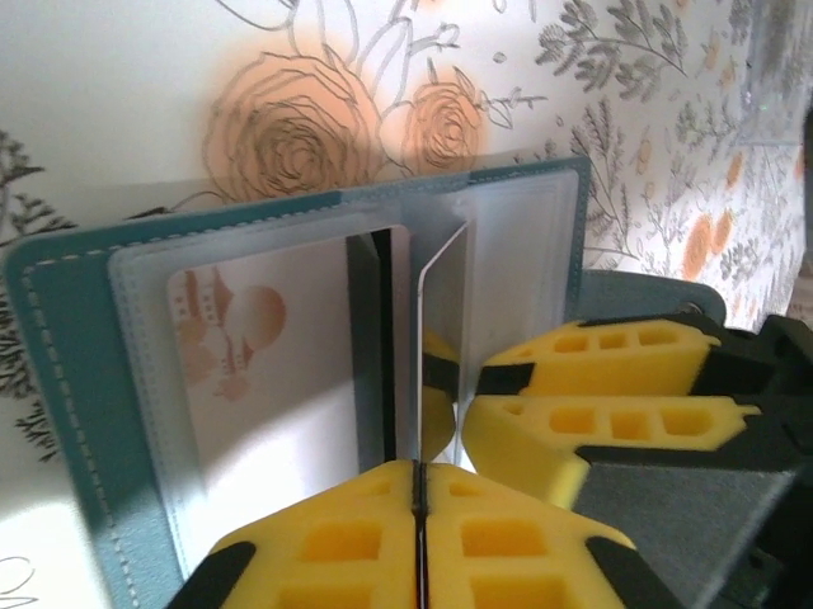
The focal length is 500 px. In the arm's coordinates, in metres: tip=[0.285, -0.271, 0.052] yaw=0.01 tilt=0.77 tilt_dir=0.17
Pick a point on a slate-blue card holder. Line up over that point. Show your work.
Slate-blue card holder: pixel (76, 381)
Where the gripper would land: (331, 425)
Gap right in the image ≈ -0.045 m
Gap up in the image ≈ 0.028 m
Image right, in the arm's axes = (cos(yaw), sin(yaw)) = (cos(0.01), sin(0.01)) = (1.000, 0.010)
Image up, in the arm's axes = (-sin(yaw), cos(yaw)) = (-0.010, 1.000)
Move = gap right * image right + gap up * image up = -0.045 * (1.000, 0.010) + 0.028 * (-0.010, 1.000) = (-0.045, 0.028) m
Target = tip + move = (0.285, -0.271) + (-0.045, 0.028) = (0.240, -0.243) m
Length of the move = sqrt((-0.045)^2 + 0.028^2) = 0.053 m
Lined up before the move (within 0.02 m)? 0.053 >= 0.02, so no
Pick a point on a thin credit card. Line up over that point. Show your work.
Thin credit card: pixel (419, 355)
Where the gripper would land: (331, 425)
Gap right in the image ≈ 0.023 m
Gap up in the image ≈ 0.012 m
Image right, in the arm's axes = (cos(yaw), sin(yaw)) = (cos(0.01), sin(0.01)) = (1.000, 0.010)
Image up, in the arm's axes = (-sin(yaw), cos(yaw)) = (-0.010, 1.000)
Move = gap right * image right + gap up * image up = 0.023 * (1.000, 0.010) + 0.012 * (-0.010, 1.000) = (0.023, 0.012) m
Target = tip + move = (0.285, -0.271) + (0.023, 0.012) = (0.308, -0.259) m
Length of the move = sqrt(0.023^2 + 0.012^2) = 0.026 m
Lined up before the move (within 0.02 m)? 0.026 >= 0.02, so no
